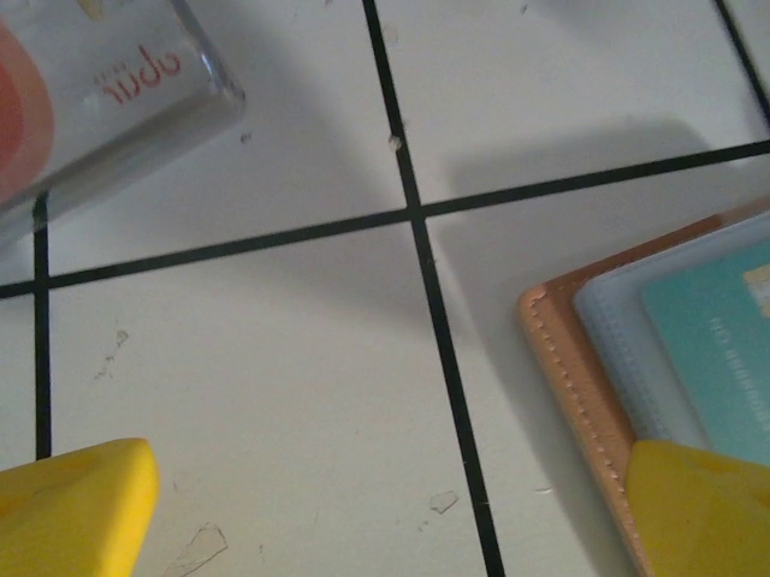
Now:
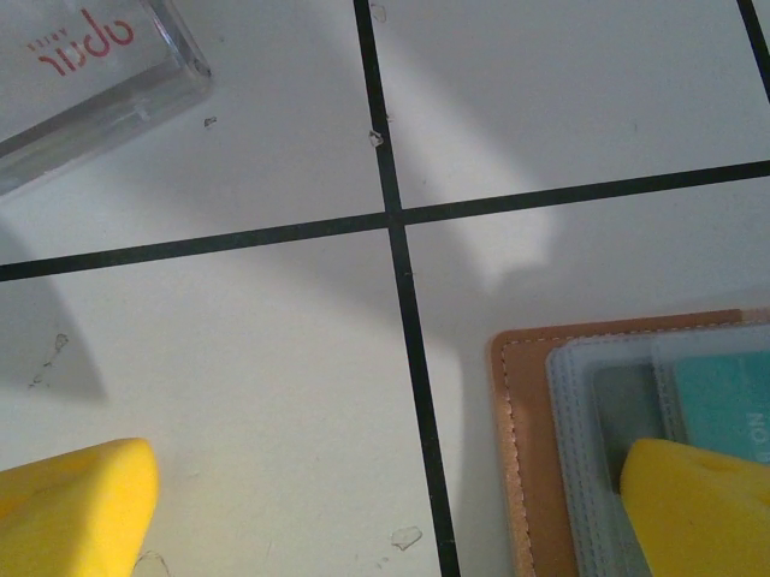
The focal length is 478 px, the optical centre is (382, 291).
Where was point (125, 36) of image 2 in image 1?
[173, 66]
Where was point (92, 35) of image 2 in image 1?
[146, 67]
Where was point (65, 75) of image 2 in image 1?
[123, 103]
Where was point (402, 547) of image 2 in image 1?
[440, 511]
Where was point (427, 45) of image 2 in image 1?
[436, 60]
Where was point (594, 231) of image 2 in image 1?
[599, 214]
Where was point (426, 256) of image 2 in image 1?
[446, 245]
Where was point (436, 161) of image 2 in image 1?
[449, 160]
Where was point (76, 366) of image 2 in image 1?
[135, 358]
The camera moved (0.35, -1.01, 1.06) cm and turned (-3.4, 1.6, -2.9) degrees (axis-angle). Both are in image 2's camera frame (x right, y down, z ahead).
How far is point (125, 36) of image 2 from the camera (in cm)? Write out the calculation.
Match in image 1: (173, 66)
Lens distortion: small
Without the rotation = (173, 66) rotated by (3.4, -1.6, 2.9) degrees = (163, 16)
Shift in x = 163 − 125 = 38 px
Pixels from centre = 163 − 382 = -219 px
Depth = (focal length × move right − pixels from centre × move ahead) ÷ shift = (478 × 0.35 − (-219) × 1.06) ÷ 38 = (167.3 − (-232.14)) ÷ 38 = 399.44 ÷ 38 = 10.5 cm
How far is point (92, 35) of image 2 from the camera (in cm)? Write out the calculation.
Match in image 1: (146, 67)
Lens distortion: small
Without the rotation = (146, 67) rotated by (3.4, -1.6, 2.9) degrees = (134, 15)
Shift in x = 134 − 92 = 42 px
Pixels from centre = 134 − 382 = -248 px
Depth = (focal length × move right − pixels from centre × move ahead) ÷ shift = (478 × 0.35 − (-248) × 1.06) ÷ 42 = (167.3 − (-262.88)) ÷ 42 = 430.18 ÷ 42 = 10.2 cm
